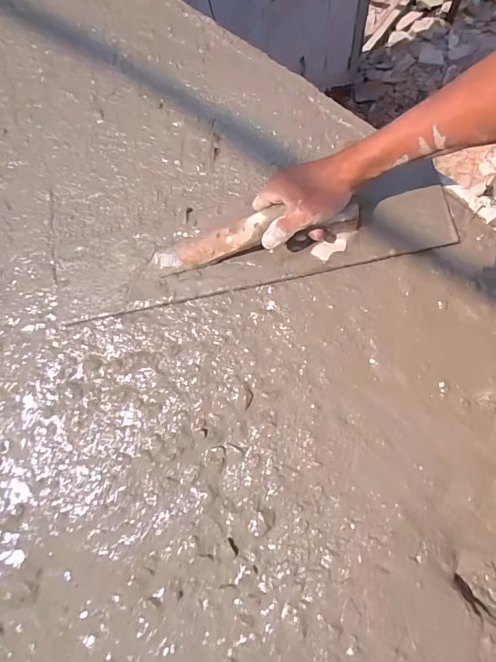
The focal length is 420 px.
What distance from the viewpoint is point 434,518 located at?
491 millimetres

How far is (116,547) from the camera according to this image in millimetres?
528

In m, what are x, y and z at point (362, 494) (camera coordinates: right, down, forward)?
(0.135, 0.182, 0.501)

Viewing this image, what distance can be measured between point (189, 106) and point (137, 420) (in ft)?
1.324

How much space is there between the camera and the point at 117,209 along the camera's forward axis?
54.9 centimetres

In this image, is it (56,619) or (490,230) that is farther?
(56,619)

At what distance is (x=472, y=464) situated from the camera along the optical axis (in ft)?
1.613

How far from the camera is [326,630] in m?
0.495

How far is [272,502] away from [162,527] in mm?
128

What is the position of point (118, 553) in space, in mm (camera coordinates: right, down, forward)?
(-140, 242, 528)

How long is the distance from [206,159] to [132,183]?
0.337 feet

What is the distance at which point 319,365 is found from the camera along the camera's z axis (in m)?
0.511

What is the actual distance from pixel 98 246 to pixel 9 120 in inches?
8.94

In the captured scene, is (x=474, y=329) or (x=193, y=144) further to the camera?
(x=193, y=144)

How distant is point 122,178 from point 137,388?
10.67 inches

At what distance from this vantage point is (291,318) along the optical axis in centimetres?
51.3

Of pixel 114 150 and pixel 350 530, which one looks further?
pixel 114 150

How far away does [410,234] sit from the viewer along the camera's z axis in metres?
0.480

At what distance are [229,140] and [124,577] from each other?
531 mm

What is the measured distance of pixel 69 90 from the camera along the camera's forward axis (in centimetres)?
56.6

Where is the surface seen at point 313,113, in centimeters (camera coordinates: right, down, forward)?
(8.6, -28.5, 50.7)
